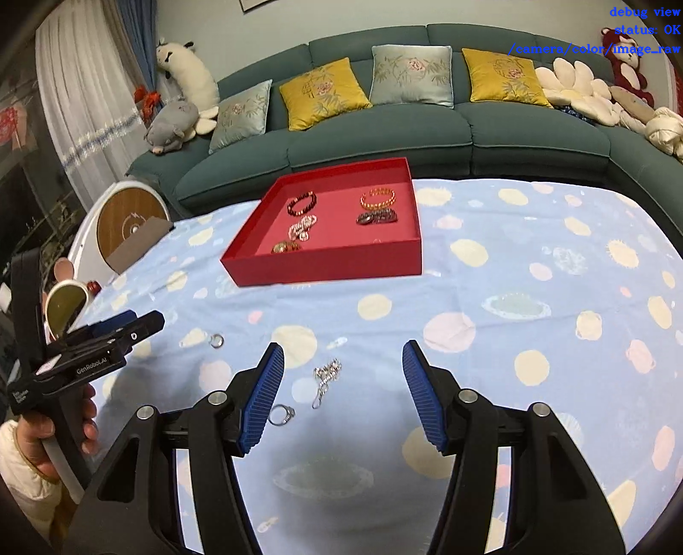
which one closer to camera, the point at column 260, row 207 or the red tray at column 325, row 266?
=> The red tray at column 325, row 266.
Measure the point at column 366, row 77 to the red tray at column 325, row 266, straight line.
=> Approx. 132 cm.
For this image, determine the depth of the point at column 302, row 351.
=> Approx. 24 cm.
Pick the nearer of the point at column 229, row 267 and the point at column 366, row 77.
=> The point at column 229, row 267.
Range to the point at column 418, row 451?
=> Approx. 15 cm.
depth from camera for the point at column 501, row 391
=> Approx. 16 cm.
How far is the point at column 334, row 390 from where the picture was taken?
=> Approx. 20 cm.
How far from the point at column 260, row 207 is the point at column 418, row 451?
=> Approx. 39 cm.
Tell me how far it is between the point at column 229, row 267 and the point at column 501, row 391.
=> Approx. 32 cm.
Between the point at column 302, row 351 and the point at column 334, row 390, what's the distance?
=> Approx. 5 cm.
